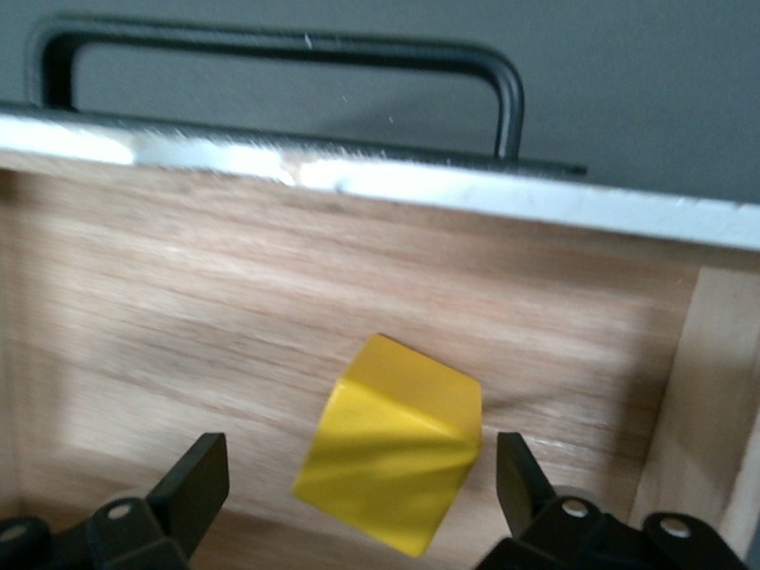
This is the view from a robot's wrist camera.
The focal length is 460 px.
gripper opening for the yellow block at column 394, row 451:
4.9 cm
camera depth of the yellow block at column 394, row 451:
14.7 cm
